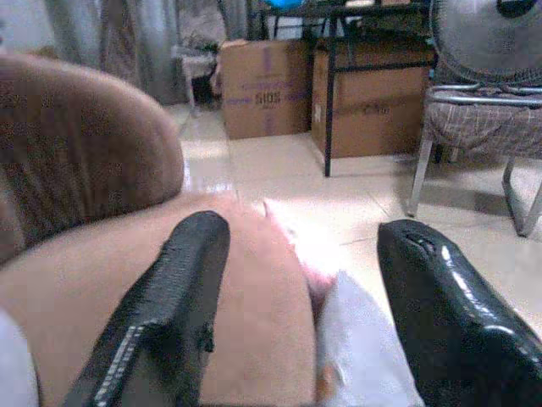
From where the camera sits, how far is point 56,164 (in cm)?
60.7

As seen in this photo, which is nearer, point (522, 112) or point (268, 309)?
point (268, 309)

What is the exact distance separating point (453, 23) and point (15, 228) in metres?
1.254

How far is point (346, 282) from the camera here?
1.721 feet

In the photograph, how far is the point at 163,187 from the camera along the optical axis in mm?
703

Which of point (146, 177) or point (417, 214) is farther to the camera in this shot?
point (417, 214)

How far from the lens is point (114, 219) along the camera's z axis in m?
0.669

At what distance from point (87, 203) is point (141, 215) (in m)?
0.098

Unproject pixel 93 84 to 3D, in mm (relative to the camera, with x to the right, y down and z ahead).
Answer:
(-326, -215, 623)

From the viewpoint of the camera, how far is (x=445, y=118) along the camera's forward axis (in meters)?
1.050

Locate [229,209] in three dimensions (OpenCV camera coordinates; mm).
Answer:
(-78, 12, 619)

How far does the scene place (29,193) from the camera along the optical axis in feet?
1.961

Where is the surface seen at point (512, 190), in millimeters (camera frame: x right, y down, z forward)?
(967, -52, 1394)

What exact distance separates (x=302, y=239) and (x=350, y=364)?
278 millimetres

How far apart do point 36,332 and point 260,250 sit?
299mm

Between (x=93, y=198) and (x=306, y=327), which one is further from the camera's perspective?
(x=93, y=198)

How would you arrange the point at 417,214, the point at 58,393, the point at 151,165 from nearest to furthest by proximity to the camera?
the point at 58,393 → the point at 151,165 → the point at 417,214

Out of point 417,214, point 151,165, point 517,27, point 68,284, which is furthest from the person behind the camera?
point 417,214

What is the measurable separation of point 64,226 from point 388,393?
0.602 m

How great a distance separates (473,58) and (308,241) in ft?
2.885

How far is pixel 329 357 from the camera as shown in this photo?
0.412 metres

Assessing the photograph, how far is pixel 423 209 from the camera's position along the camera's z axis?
131.5 cm

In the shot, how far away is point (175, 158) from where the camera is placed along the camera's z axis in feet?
2.374
